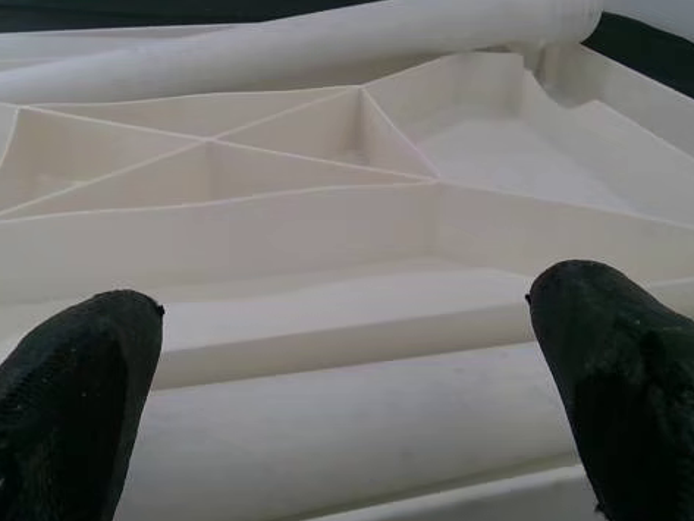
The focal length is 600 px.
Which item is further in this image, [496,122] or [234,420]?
[496,122]

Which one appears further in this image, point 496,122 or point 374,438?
point 496,122

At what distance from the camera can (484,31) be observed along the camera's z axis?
343 millimetres

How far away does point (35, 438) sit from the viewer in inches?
2.47

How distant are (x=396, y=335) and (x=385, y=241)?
6.2 centimetres

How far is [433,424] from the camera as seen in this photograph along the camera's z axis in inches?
4.94

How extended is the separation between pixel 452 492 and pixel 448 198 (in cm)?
10.7

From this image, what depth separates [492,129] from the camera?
34.1cm

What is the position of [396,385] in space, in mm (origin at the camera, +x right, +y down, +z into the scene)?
(11, 27, 130)

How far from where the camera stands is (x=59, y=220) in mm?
175

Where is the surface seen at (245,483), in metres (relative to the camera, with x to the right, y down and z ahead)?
(-0.020, 0.043, 0.116)

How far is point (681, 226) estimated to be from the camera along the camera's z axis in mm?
192

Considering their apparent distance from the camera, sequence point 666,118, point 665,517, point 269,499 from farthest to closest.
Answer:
point 666,118 → point 269,499 → point 665,517

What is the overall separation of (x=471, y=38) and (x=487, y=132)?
0.06m

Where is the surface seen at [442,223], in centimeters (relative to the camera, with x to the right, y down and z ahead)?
(3.3, -1.3, 21.0)

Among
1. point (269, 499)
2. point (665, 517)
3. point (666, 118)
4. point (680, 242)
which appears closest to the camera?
point (665, 517)

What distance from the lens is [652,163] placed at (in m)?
0.27

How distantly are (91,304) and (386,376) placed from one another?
6.7 centimetres

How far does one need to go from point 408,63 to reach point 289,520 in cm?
28.9

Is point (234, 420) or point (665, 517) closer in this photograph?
point (665, 517)

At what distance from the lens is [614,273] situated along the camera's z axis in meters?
0.09

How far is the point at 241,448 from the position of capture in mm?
118
